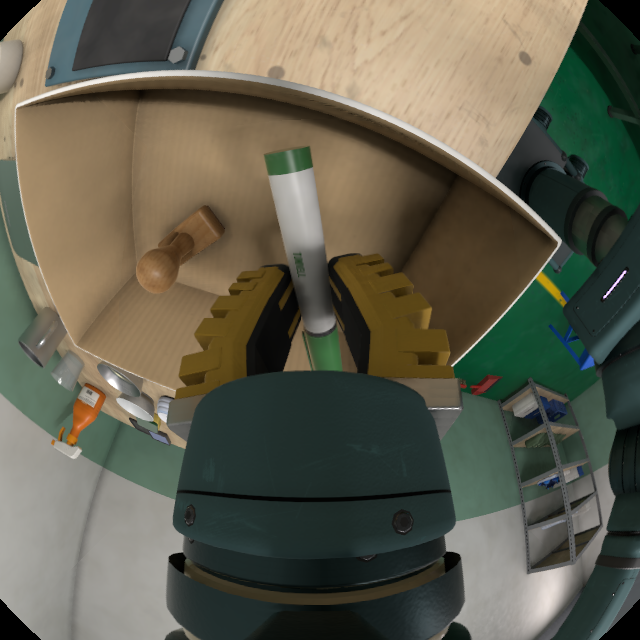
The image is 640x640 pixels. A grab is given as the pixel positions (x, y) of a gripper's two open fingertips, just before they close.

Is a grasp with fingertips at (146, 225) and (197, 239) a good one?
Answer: No

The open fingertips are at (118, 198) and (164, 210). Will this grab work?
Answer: No

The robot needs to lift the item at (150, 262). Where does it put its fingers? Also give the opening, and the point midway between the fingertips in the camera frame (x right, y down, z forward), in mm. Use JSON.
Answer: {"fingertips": [[148, 232], [189, 284]], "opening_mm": 52, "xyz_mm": [-112, -45, 162]}

